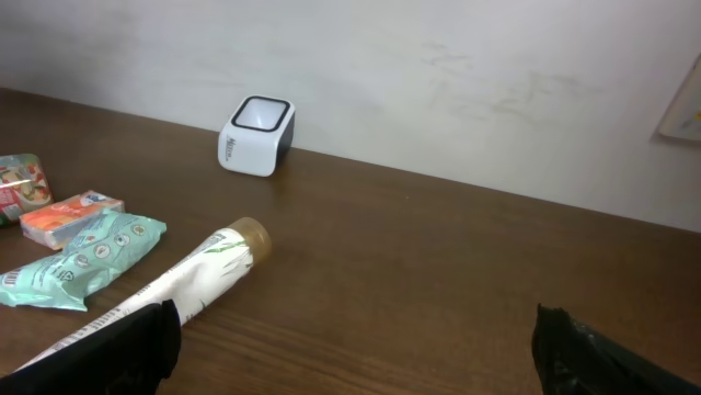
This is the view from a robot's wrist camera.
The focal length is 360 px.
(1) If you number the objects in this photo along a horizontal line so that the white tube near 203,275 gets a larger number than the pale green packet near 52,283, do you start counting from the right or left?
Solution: left
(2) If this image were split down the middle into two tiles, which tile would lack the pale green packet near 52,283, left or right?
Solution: right
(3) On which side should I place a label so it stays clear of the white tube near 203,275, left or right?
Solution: right
